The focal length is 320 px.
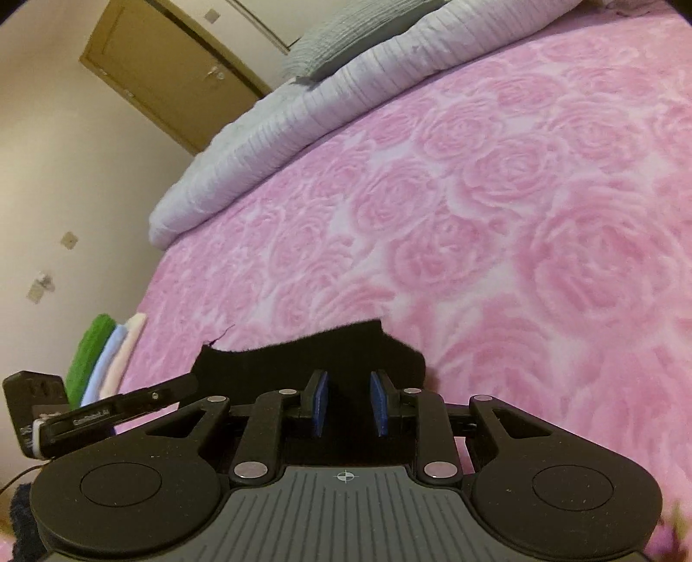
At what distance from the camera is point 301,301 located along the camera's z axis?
370 millimetres

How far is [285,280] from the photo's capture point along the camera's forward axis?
0.423 m

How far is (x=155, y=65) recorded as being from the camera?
154.2 centimetres

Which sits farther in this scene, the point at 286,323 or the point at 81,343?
the point at 81,343

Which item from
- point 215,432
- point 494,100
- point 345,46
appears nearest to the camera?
point 215,432

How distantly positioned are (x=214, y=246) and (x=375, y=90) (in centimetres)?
51.9

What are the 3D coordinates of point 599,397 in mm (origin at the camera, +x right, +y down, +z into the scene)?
(138, 54, 128)

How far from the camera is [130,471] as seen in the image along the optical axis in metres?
0.047

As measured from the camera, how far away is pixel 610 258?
0.533 ft

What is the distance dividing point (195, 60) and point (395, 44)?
1.937 meters

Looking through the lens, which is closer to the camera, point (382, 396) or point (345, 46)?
point (382, 396)

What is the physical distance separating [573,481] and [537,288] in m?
0.177

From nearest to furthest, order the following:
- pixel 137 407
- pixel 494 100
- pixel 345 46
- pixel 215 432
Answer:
pixel 215 432
pixel 137 407
pixel 494 100
pixel 345 46

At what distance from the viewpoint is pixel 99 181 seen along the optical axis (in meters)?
1.592

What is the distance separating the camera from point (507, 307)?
20.2 centimetres

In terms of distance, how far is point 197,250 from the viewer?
837mm

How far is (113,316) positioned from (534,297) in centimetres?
205.3

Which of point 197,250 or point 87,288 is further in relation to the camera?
point 87,288

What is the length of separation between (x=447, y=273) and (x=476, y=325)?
0.205ft

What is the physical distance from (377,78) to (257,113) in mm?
556

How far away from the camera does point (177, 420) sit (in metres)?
0.075

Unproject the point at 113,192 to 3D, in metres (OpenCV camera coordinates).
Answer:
(-1.612, -0.728, 1.679)

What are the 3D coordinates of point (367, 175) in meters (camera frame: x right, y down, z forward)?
(0.029, -0.177, 0.438)
